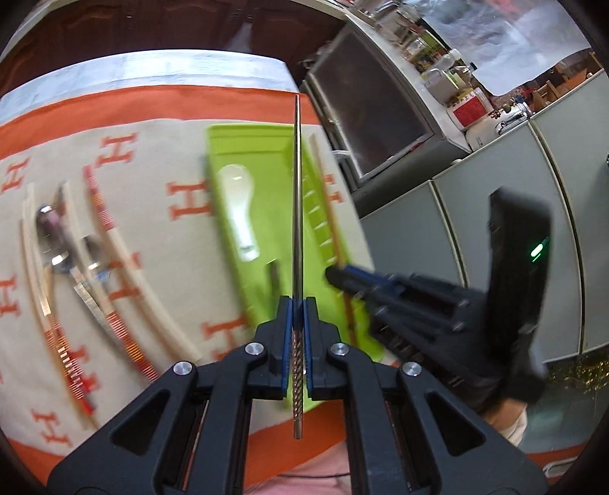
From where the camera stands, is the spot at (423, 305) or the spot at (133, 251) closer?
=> spot at (423, 305)
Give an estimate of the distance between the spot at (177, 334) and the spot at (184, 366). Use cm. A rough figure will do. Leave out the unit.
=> 15
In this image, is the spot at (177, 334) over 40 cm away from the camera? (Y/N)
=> N
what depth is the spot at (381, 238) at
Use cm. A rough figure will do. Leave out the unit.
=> 68
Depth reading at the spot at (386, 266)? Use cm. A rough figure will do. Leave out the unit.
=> 67
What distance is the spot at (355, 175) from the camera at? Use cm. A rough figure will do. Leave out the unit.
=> 71
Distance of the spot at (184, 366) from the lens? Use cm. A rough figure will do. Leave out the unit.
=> 6
